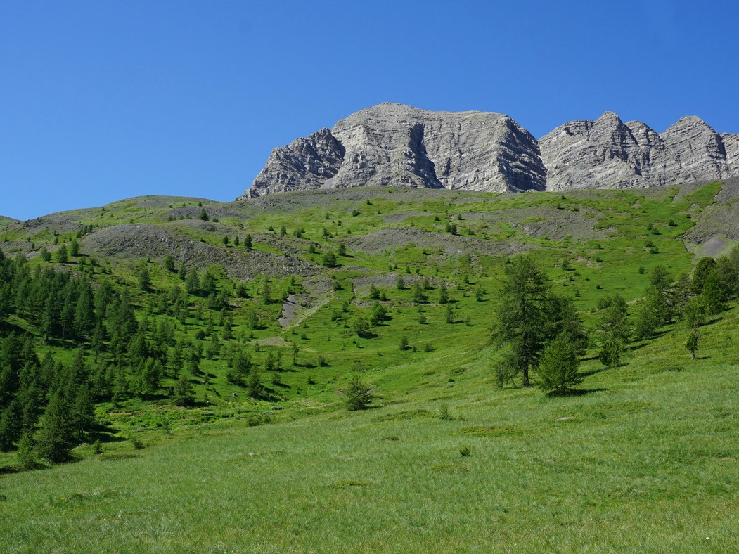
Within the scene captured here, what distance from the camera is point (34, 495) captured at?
34.4 m

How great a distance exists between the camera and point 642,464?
2881 cm

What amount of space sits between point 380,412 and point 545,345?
75.4 feet

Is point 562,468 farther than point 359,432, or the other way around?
point 359,432

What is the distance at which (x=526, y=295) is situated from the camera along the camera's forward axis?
6879cm

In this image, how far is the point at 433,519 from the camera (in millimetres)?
22285

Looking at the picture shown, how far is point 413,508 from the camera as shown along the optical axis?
79.8 feet

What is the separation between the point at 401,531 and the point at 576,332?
2546 inches

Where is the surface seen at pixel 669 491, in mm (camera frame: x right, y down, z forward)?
(13231, 9518, 23991)

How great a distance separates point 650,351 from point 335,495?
204ft

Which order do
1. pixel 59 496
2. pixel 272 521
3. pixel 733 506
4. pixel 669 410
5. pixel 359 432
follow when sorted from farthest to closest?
pixel 359 432 → pixel 669 410 → pixel 59 496 → pixel 272 521 → pixel 733 506

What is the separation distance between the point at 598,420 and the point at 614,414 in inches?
77.1

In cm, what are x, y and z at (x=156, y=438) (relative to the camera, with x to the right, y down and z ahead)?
(-3070, 2323, 7402)

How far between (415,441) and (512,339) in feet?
98.4

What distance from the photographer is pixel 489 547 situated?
1731 cm

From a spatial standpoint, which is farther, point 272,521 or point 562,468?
point 562,468

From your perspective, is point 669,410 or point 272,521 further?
point 669,410

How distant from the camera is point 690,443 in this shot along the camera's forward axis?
31.3 m

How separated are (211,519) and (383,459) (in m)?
15.5

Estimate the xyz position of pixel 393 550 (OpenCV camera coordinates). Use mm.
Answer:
(774, 9154, 17638)

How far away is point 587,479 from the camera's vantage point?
27036 mm

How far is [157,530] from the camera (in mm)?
22583

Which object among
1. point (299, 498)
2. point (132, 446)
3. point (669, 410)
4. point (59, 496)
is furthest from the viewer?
point (132, 446)
